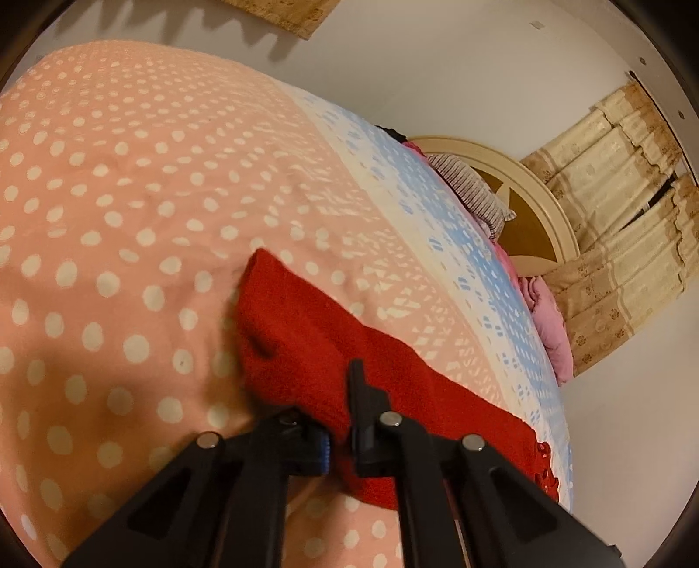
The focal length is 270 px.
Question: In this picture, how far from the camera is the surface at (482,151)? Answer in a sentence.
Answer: It's roughly 133.8 cm from the lens.

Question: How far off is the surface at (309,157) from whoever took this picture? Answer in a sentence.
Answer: The depth is 23.8 cm.

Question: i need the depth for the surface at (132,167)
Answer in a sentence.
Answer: It's roughly 9.4 cm from the lens.

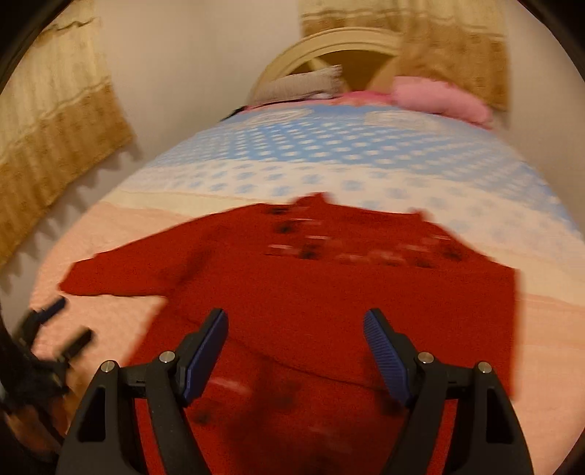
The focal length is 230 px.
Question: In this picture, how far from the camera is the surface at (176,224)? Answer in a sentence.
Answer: It's roughly 35.5 cm from the lens.

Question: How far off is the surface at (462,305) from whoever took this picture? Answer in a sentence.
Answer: The depth is 16.6 cm.

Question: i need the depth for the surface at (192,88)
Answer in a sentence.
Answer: It's roughly 146.5 cm from the lens.

